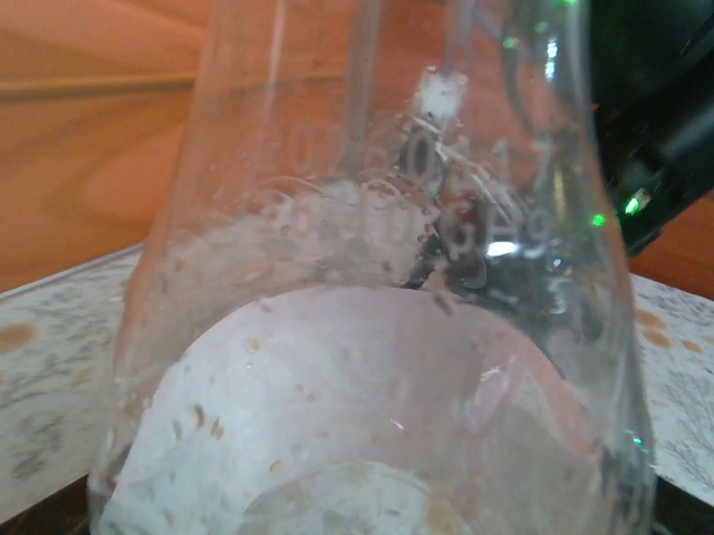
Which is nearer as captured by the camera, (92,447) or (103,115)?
(92,447)

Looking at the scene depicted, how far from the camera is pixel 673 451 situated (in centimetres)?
36.1

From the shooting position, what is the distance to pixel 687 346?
49.5 cm

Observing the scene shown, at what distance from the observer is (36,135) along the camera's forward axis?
44.7 centimetres

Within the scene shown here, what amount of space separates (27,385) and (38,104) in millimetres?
283

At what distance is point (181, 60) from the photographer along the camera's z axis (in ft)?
1.806

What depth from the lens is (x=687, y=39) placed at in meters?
0.153

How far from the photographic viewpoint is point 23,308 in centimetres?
42.3

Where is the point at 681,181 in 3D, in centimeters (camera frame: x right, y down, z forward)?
(13.4, -3.5, 17.8)

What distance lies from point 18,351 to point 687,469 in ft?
1.865

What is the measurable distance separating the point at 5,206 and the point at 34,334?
15.1 centimetres

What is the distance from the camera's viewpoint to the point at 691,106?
0.563ft

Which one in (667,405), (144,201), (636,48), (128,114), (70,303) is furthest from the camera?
(144,201)

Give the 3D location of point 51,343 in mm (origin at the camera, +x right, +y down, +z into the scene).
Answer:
(-274, 69, 386)

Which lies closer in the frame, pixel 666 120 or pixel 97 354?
pixel 666 120

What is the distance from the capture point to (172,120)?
0.571 meters

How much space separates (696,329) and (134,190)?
0.726 m
